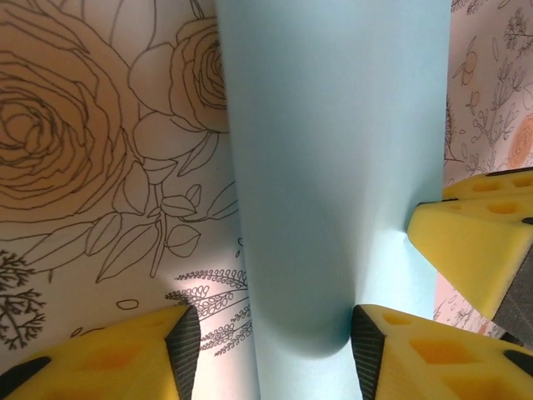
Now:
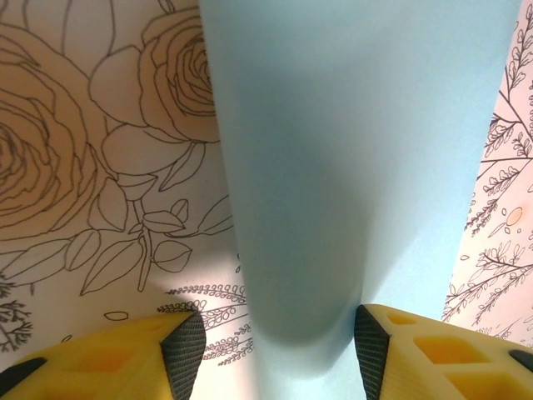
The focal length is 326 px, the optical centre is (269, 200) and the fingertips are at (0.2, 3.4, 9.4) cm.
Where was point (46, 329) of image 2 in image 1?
[57, 321]
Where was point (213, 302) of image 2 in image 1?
[215, 288]
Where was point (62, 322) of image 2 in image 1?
[74, 313]
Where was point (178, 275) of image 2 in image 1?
[187, 260]
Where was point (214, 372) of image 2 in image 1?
[212, 362]
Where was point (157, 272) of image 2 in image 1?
[169, 257]
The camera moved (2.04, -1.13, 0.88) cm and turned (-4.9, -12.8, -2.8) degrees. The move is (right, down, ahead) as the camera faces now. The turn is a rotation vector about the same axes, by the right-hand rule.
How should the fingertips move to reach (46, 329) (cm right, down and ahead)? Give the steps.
Same point in image 1: (57, 321)
Lens distortion: small
Corrected for the turn = (57, 321) rotated by (4.9, 12.8, 2.8) degrees = (148, 272)
Disparity in x = 148 - 46 = 102 px
Pixels from centre = 148 - 269 = -121 px
Depth = (focal length * move right - pixels from centre * move ahead) / disparity = (326 * 2.04 - (-121) * 0.88) / 102 = (665.04 - (-106.48)) / 102 = 771.52 / 102 = 7.6 cm
Right of the camera = (x - centre x) * depth / focal length = (46 - 269) * 7.6 / 326 = -5.2 cm
Down from the camera = (y - centre y) * depth / focal length = (329 - 200) * 7.6 / 326 = 3.0 cm
From the fingertips = (right, down, depth) - fingertips = (-5.2, 3.0, 7.6) - (0.2, 3.4, 9.4) = (-5.4, -0.4, -1.8) cm
Between the fingers? no
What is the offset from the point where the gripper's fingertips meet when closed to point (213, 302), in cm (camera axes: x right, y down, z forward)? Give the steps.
Same point in image 1: (215, 288)
Lens distortion: small
Corrected for the turn = (215, 288) rotated by (4.9, 12.8, 2.8) degrees = (285, 257)
Disparity in x = 285 - 213 = 72 px
Pixels from centre = 285 - 269 = 16 px
Depth = (focal length * move right - pixels from centre * move ahead) / disparity = (326 * 2.04 - 16 * 0.88) / 72 = (665.04 - 14.08) / 72 = 650.96 / 72 = 9.0 cm
Right of the camera = (x - centre x) * depth / focal length = (213 - 269) * 9.0 / 326 = -1.5 cm
Down from the camera = (y - centre y) * depth / focal length = (302 - 200) * 9.0 / 326 = 2.8 cm
From the fingertips = (right, down, depth) - fingertips = (-1.5, 2.8, 9.0) - (0.2, 3.4, 9.4) = (-1.7, -0.6, -0.4) cm
Between the fingers? yes
